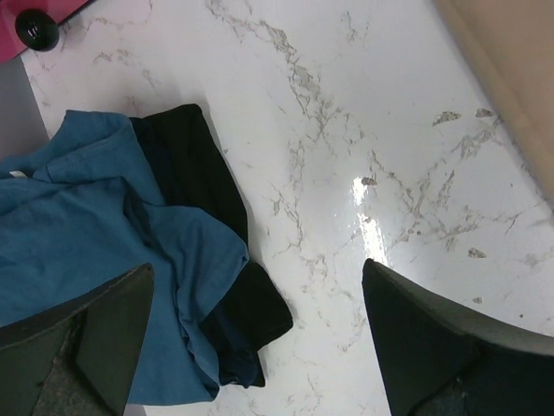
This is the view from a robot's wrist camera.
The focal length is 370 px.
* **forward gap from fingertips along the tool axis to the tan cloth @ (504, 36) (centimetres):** 14
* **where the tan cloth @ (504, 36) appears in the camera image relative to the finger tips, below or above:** above
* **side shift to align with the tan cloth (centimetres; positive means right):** 14
